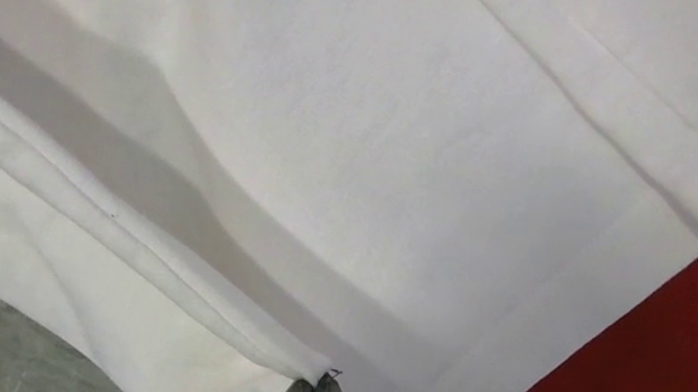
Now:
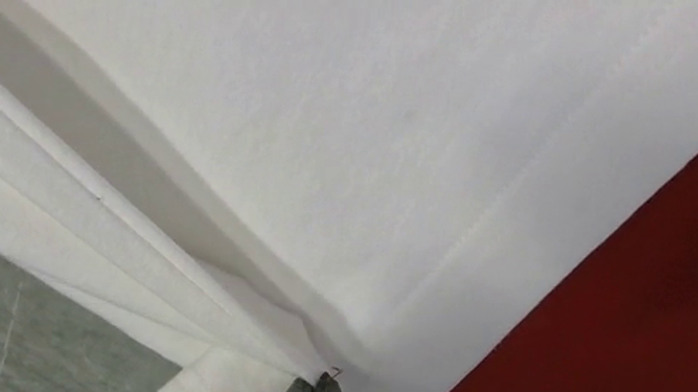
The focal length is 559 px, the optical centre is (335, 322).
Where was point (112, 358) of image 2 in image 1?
out of view
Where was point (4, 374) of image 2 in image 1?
out of view
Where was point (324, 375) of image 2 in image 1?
on the gripper
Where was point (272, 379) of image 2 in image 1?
out of view
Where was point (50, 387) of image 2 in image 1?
out of view
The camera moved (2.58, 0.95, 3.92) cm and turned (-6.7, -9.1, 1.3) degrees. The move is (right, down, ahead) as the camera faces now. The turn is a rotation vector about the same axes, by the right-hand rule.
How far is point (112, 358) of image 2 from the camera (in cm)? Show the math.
In image 1: out of view, so can't triangulate
Depth by eye ≈ 21.0 cm
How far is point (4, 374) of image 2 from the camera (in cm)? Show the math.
In image 1: out of view, so can't triangulate
Depth by eye ≈ 22.4 cm
